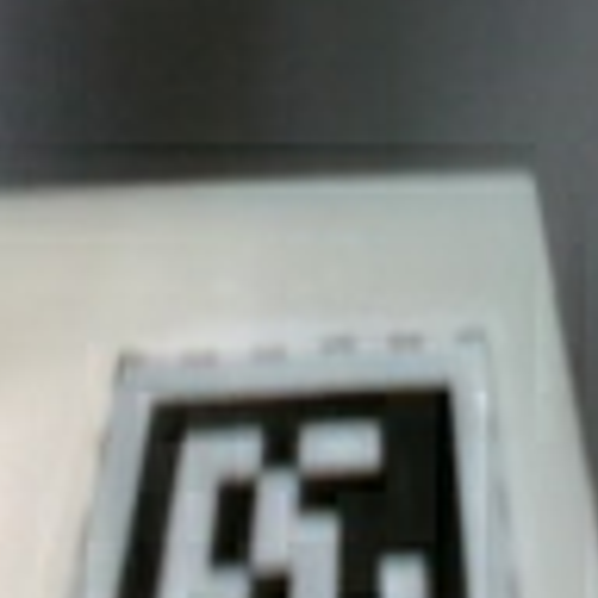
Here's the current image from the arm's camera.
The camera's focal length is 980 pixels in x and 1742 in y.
What depth would a depth sensor at the camera report for the surface at column 526, row 46? [metres] Digits only.

0.124

Give the depth of the surface at column 21, row 52 relative to the camera. [metres] Digits only.

0.128

The surface at column 183, row 109 — depth? [metres] Digits only.

0.130

Can you tell how far the surface at column 457, row 165 is from the camera? [metres] Digits only.

0.130

